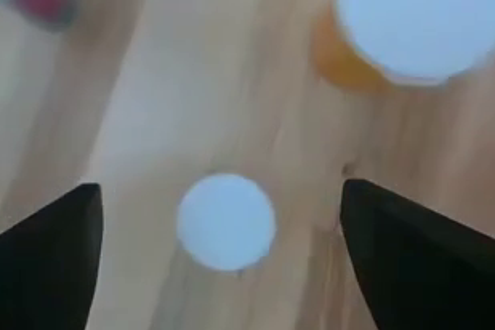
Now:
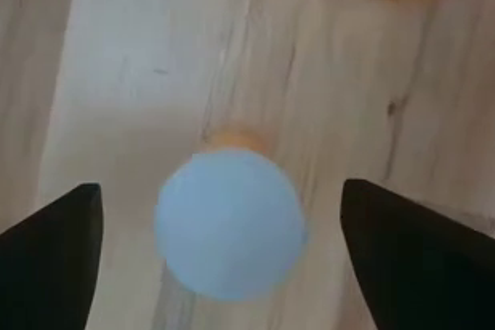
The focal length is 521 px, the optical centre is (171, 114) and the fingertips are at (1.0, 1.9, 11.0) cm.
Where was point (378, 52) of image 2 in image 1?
[339, 128]
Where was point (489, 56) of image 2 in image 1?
[416, 139]
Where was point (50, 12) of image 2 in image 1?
[103, 76]
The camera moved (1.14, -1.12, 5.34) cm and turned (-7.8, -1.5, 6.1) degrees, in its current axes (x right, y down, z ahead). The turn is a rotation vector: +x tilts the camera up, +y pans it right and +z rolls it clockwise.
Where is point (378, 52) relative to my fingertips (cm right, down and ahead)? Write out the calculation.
Match in image 1: (339, 128)
Lens distortion: small
Corrected for the turn = (339, 128) rotated by (7.8, 1.5, -6.1) degrees = (352, 38)
Parallax in x = 352 - 378 = -26 px
Pixels from centre = 352 - 171 = 181 px
Depth = (focal length * move right - pixels from centre * move ahead) / parallax = (521 * 1.14 - 181 * 5.34) / (-26) = (593.94 - 966.54) / (-26) = -372.6 / (-26) = 14.3 cm
Right of the camera = (x - centre x) * depth / focal length = (378 - 171) * 14.3 / 521 = 5.7 cm
Down from the camera = (y - centre y) * depth / focal length = (52 - 114) * 14.3 / 521 = -1.7 cm
From the fingertips = (right, down, depth) - fingertips = (5.7, -1.7, 14.3) - (1.0, 1.9, 11.0) = (4.7, -3.6, 3.3) cm
Between the fingers? no
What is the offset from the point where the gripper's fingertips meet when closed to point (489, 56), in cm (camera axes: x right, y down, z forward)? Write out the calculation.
Match in image 1: (416, 139)
Lens distortion: small
Corrected for the turn = (416, 139) rotated by (7.8, 1.5, -6.1) degrees = (432, 40)
Parallax in x = 432 - 489 = -57 px
Pixels from centre = 432 - 171 = 261 px
Depth = (focal length * move right - pixels from centre * move ahead) / parallax = (521 * 1.14 - 261 * 5.34) / (-57) = (593.94 - 1393.74) / (-57) = -799.8 / (-57) = 14.0 cm
Right of the camera ≈ 8.7 cm
Down from the camera ≈ -1.6 cm
From the fingertips = (right, down, depth) - fingertips = (8.7, -1.6, 14.0) - (1.0, 1.9, 11.0) = (7.7, -3.5, 3.0) cm
Between the fingers? no
